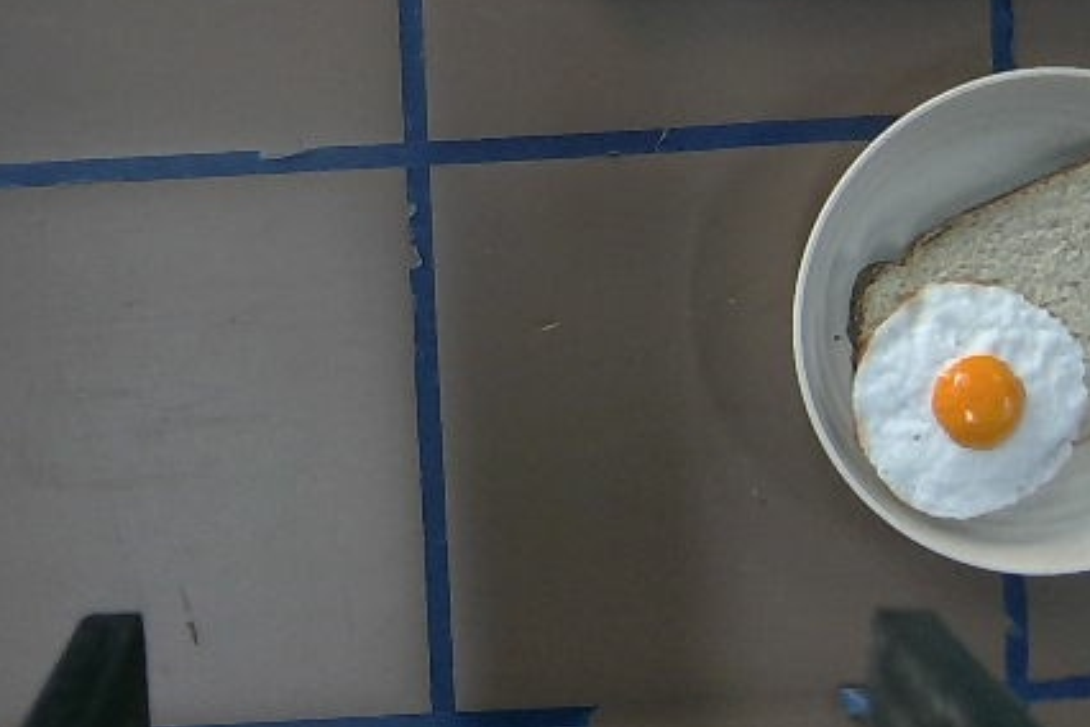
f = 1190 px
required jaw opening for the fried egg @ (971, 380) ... 0.09 metres
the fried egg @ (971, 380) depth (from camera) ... 0.46 metres
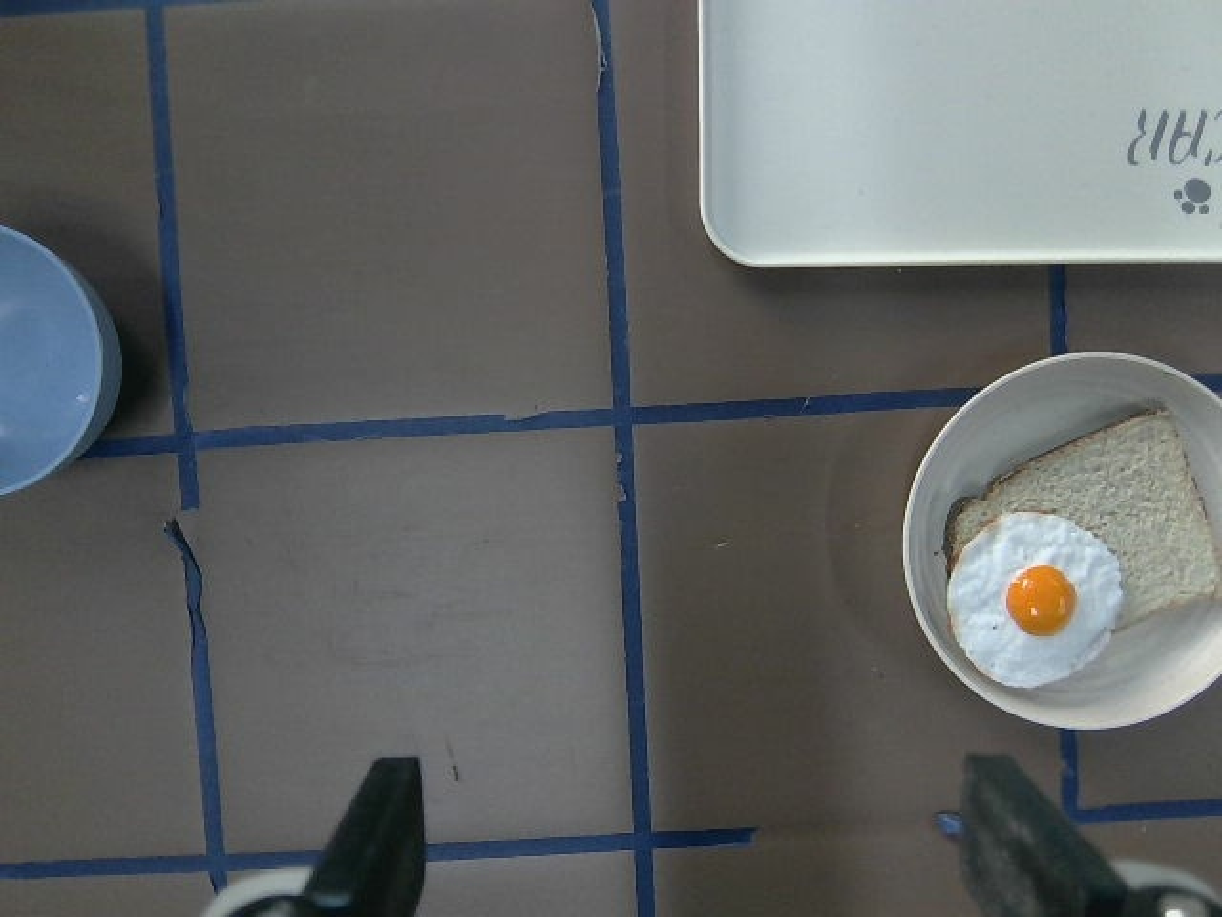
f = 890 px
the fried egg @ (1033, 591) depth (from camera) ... 0.46 metres
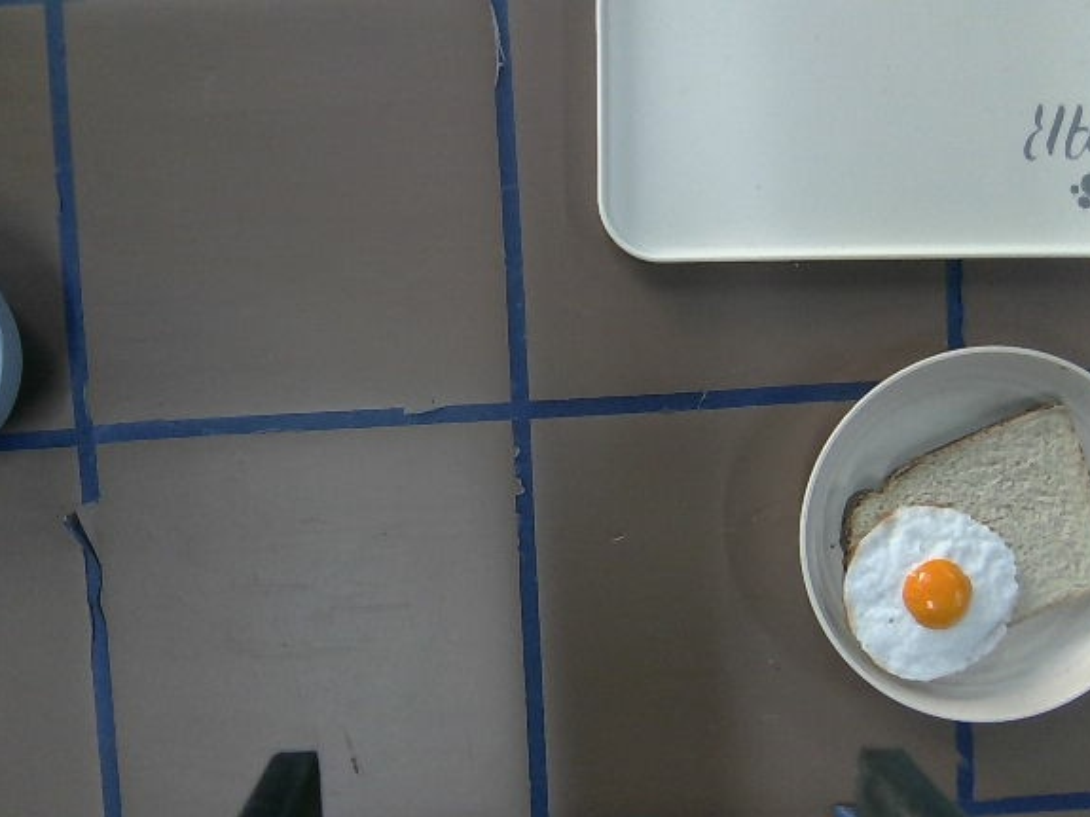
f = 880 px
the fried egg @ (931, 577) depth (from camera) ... 0.46 metres
